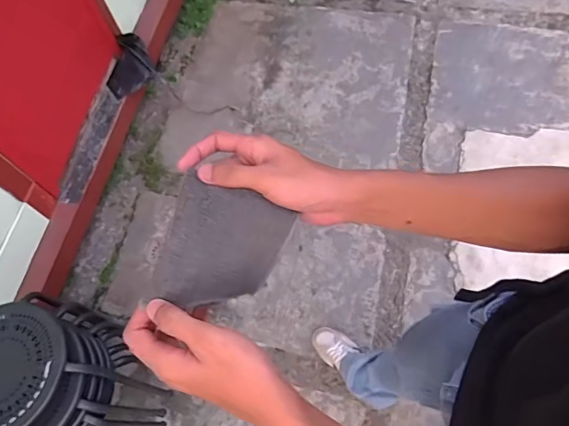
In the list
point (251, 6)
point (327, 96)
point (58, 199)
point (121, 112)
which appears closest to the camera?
point (58, 199)

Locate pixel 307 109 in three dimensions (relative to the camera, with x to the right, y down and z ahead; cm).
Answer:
(9.8, -44.1, 186.4)

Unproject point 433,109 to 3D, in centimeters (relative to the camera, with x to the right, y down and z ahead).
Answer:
(61.0, -42.3, 180.0)

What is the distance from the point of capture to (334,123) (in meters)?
1.835

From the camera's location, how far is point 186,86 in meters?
1.952

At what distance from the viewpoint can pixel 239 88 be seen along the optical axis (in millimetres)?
1945

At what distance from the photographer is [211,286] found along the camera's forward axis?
16.18 inches

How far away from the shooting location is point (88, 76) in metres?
1.699

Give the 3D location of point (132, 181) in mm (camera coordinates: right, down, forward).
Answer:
(-611, -125, 1769)

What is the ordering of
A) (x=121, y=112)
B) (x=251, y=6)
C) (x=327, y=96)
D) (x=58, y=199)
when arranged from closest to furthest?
(x=58, y=199) < (x=121, y=112) < (x=327, y=96) < (x=251, y=6)

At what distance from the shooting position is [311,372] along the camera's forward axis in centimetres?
144.3

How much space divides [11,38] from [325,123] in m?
1.176

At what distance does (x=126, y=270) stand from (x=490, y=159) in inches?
57.55

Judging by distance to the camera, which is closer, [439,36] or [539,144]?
[539,144]

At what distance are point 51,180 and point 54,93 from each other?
33.1 cm

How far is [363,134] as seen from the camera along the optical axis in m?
1.798

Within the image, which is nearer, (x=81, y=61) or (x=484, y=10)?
(x=81, y=61)

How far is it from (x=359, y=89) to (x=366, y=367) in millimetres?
1156

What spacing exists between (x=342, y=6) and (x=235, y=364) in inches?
81.99

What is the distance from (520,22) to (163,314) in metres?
2.176

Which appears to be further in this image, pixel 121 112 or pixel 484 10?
pixel 484 10

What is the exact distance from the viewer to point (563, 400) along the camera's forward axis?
11.84 inches

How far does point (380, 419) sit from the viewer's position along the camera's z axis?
1374 millimetres
